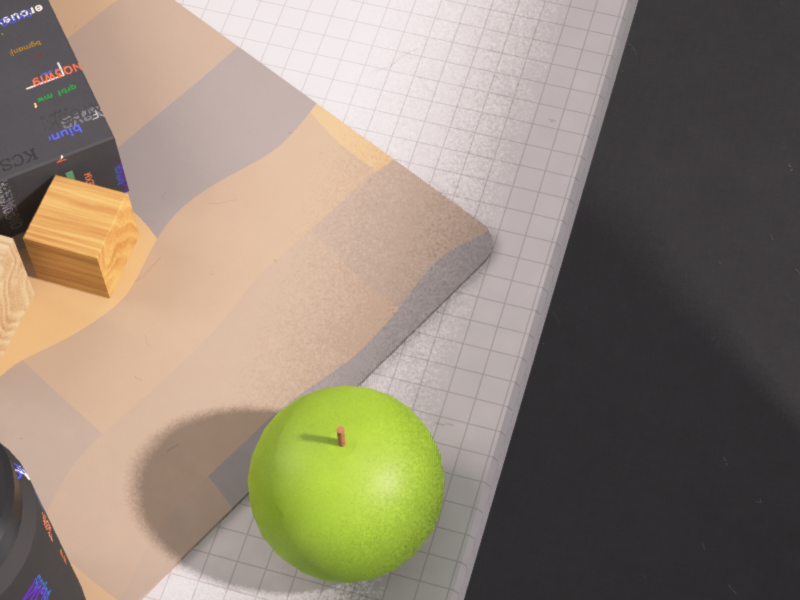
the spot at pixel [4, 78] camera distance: 672 mm
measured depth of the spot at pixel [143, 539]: 613 mm
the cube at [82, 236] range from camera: 643 mm
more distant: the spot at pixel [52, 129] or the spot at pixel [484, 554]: the spot at pixel [484, 554]
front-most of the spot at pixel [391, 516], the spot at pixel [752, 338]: the spot at pixel [391, 516]
